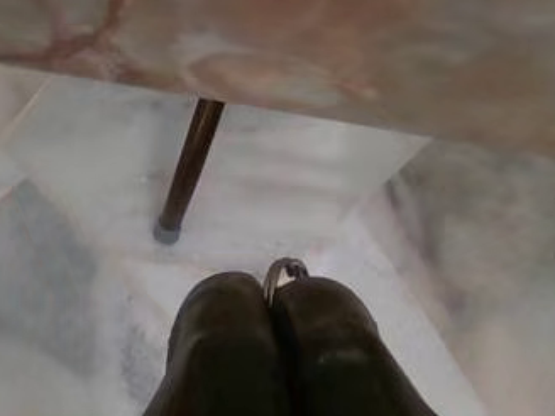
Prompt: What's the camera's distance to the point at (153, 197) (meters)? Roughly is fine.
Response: 0.68 m

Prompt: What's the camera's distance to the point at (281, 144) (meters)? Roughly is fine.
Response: 0.72 m

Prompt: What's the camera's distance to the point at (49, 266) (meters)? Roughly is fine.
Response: 0.64 m

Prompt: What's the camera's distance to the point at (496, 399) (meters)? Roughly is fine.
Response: 0.71 m

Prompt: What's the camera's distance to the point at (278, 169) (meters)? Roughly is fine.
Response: 0.71 m

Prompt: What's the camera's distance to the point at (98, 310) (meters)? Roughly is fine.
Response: 0.64 m

